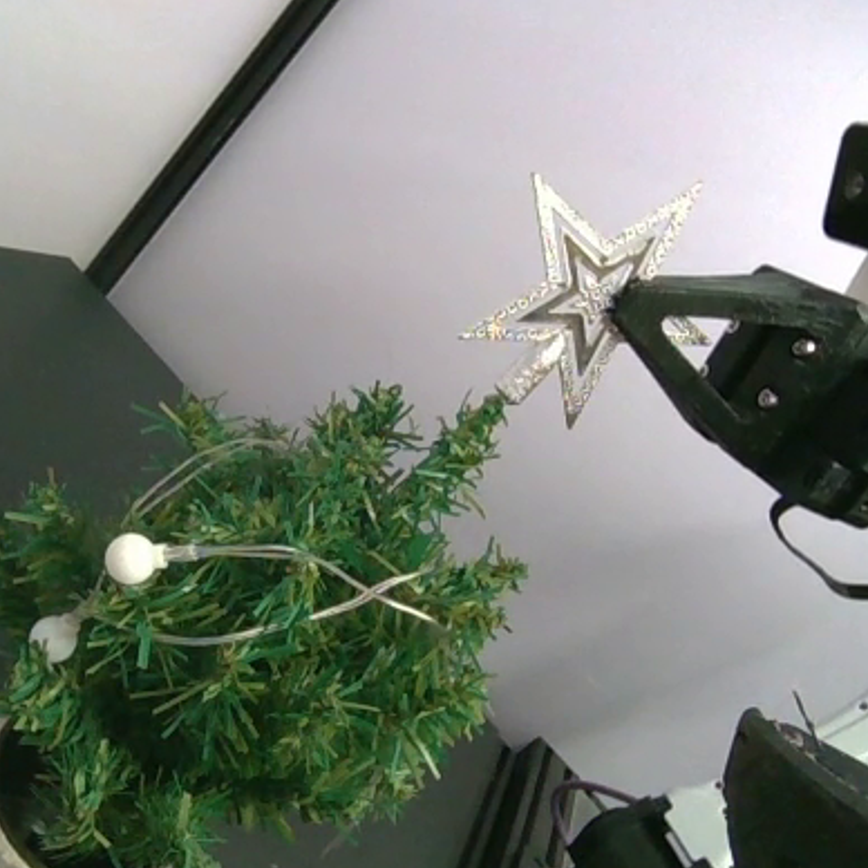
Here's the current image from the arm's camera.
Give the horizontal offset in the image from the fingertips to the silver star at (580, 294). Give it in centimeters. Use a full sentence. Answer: Measured left/right from the fingertips, the silver star at (580, 294) sits 8.7 centimeters right.
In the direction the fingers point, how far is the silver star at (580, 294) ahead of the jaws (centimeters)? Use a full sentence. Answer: Only counting the approach direction, the silver star at (580, 294) is forward of the fingertip plane by 22.6 centimeters.
